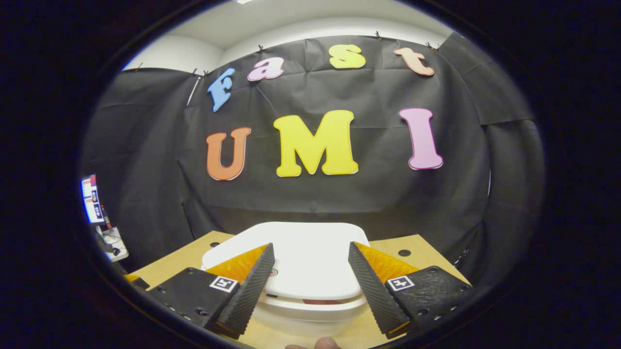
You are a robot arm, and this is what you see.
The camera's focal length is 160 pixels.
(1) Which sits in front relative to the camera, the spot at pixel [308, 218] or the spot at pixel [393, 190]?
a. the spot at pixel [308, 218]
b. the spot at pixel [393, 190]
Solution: b
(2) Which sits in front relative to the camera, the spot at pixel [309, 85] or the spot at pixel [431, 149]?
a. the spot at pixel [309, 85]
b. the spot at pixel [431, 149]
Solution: b
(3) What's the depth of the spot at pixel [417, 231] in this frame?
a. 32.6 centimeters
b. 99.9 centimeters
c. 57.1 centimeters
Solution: c
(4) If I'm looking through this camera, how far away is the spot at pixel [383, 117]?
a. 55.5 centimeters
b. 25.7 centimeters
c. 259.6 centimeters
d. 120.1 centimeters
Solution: a
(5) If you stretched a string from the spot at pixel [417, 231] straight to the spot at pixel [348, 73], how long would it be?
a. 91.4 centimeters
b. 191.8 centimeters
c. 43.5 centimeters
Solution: a
